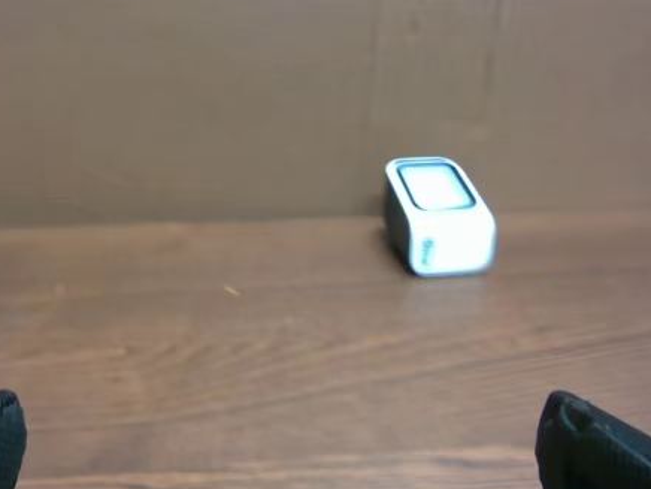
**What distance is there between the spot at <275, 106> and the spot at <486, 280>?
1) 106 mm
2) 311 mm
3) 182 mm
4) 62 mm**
2

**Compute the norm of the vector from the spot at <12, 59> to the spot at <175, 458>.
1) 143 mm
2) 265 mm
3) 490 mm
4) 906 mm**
3

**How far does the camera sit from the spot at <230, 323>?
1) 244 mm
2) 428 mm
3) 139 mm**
2

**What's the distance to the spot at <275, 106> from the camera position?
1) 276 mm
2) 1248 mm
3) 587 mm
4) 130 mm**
3

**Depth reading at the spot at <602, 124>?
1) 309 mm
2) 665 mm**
2

